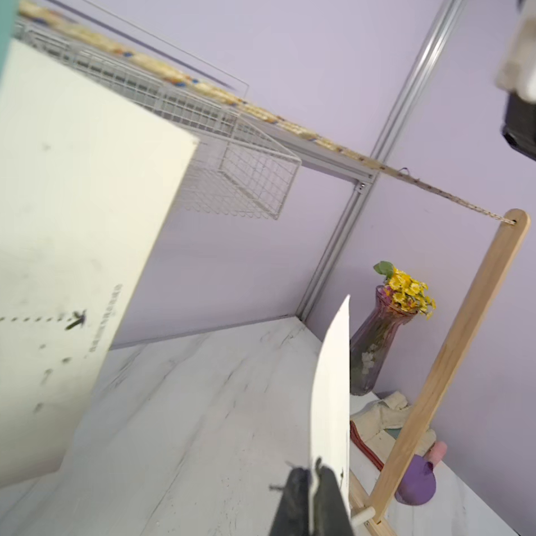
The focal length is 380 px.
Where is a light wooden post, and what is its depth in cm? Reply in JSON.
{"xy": [506, 244], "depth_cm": 43.0}
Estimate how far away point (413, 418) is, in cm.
51.3
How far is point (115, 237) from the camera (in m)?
0.126
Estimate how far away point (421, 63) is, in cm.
80.9
